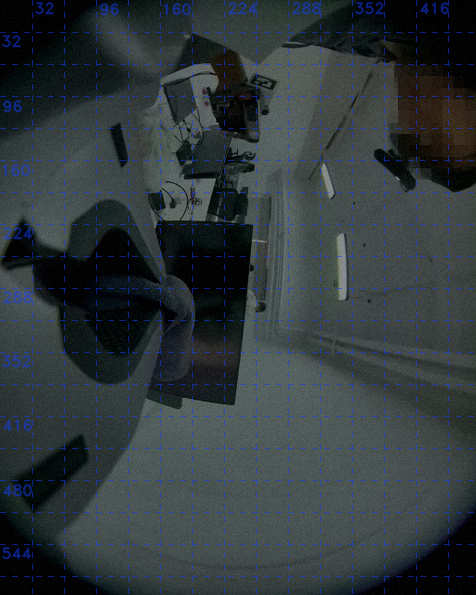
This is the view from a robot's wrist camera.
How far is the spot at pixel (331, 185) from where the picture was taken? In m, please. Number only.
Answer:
2.06
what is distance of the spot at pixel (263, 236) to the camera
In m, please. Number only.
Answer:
3.52
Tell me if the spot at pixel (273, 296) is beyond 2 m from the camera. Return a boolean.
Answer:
True
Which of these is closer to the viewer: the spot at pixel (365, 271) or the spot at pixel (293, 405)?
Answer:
spot at pixel (293, 405)
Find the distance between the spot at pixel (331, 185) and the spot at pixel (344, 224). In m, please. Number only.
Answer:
0.85
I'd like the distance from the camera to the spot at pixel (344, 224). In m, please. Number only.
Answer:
2.36
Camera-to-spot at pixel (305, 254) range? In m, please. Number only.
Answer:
3.08
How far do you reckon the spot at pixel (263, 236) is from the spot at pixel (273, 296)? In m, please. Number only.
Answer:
1.62
